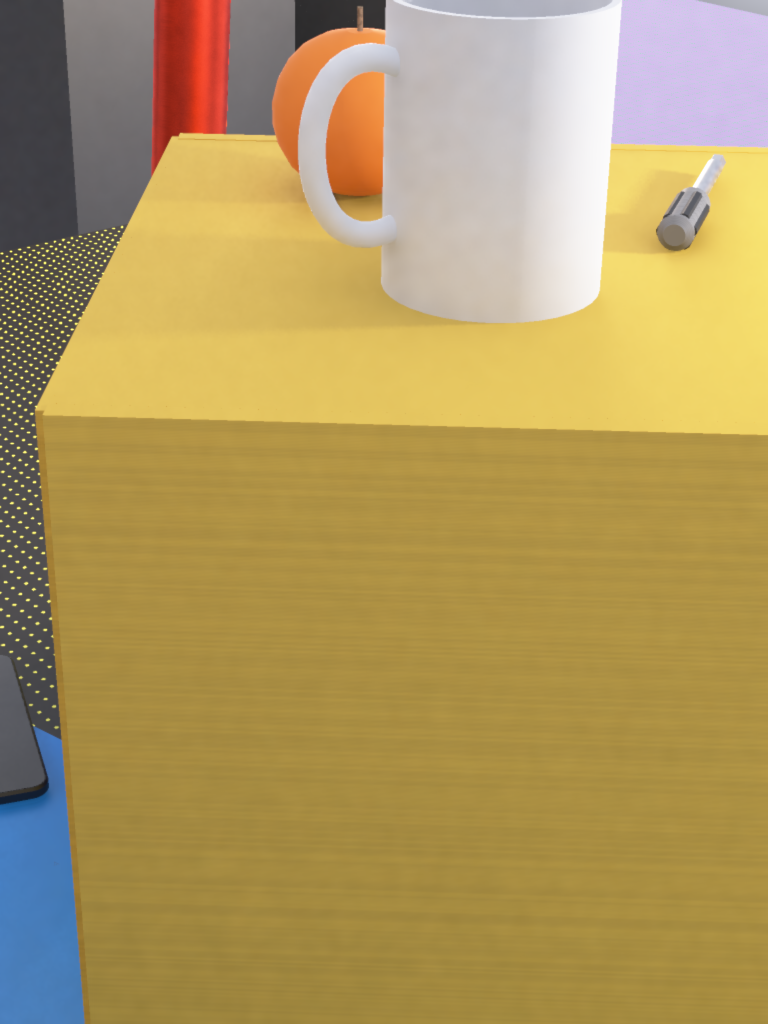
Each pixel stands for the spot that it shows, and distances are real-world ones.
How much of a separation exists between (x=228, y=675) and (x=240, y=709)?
0.048 ft

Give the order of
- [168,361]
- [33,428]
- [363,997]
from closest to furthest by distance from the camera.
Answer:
[168,361] → [363,997] → [33,428]

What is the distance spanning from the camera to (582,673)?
61.5 cm

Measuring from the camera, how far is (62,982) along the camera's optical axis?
89.5 cm

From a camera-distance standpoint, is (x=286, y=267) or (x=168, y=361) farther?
(x=286, y=267)

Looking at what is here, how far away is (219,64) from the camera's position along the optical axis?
117.7 cm

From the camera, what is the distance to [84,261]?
6.089 ft

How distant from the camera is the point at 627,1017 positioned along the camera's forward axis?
687 mm

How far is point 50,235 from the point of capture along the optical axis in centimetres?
226.5

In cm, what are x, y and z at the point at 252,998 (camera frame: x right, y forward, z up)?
(-5.1, 68.8, -18.9)

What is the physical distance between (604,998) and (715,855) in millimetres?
79

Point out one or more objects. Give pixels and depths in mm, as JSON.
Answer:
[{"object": "screwdriver", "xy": [689, 209], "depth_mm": 732}]

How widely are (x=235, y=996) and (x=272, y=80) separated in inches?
70.50

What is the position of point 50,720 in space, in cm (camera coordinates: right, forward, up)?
(-20.8, 110.2, -13.0)

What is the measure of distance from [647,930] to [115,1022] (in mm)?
212

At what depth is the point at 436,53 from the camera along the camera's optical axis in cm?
61.9

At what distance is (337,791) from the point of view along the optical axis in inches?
25.27

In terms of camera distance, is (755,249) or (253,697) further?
(755,249)
